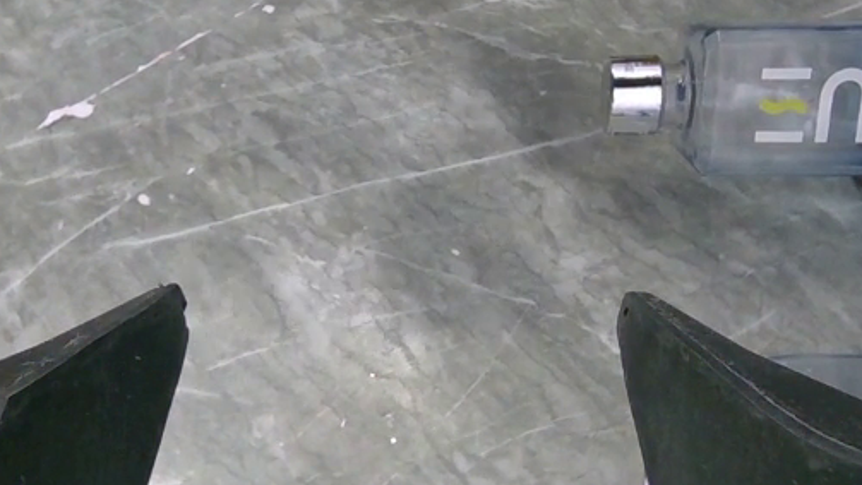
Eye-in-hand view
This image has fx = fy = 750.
Would the blue bottle at x=854, y=100 be in the half of this photo touching the neighbouring image if the neighbour went on the right?
yes
To extend this photo's scene beyond the gripper, continuing away from the blue bottle at x=854, y=100, should I add canvas on the left or right edge?
left
